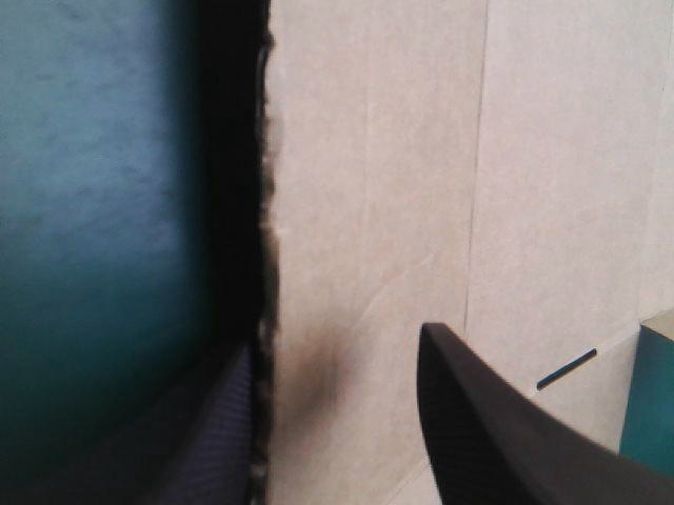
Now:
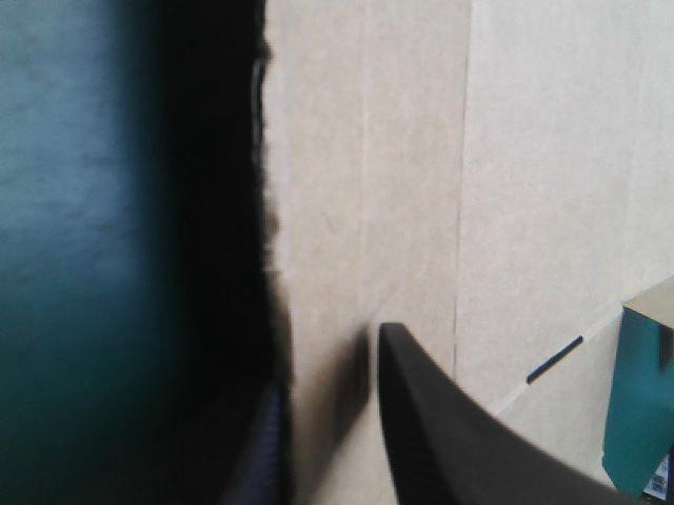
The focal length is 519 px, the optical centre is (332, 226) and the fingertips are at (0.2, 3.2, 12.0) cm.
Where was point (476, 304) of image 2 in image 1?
[487, 303]
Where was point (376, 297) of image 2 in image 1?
[378, 275]
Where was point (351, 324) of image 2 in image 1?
[350, 295]
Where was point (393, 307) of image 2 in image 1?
[396, 289]
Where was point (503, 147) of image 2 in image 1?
[518, 153]
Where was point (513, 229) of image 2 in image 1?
[527, 234]
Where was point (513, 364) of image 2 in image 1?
[523, 368]
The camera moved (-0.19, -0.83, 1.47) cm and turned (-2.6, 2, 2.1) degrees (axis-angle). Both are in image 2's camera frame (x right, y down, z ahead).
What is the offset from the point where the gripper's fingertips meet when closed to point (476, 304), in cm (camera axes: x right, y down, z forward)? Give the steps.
Match in image 1: (487, 303)
Lens distortion: small
With the camera's turn undone = (487, 303) rotated by (2.6, -2, -2.1) degrees = (469, 273)
Shift in y = 273 - 304 = -31 px
Pixels from centre = 273 - 226 = 47 px
Depth = (focal length · move down - pixels from centre · move ahead) / shift = (519 · (-0.83) - 47 · 1.47) / (-31) = (-430.77 - 69.09) / (-31) = -499.86 / (-31) = 16.1 cm
Right of the camera = (x - centre x) · depth / focal length = (476 - 332) · 16.1 / 519 = 4.5 cm
Down from the camera = (y - centre y) · depth / focal length = (304 - 226) · 16.1 / 519 = 2.4 cm
Offset = (right, down, depth) - fingertips = (4.5, 2.4, 16.1) - (0.2, 3.2, 12.0) = (4.3, -0.8, 4.1) cm
Between the fingers? no
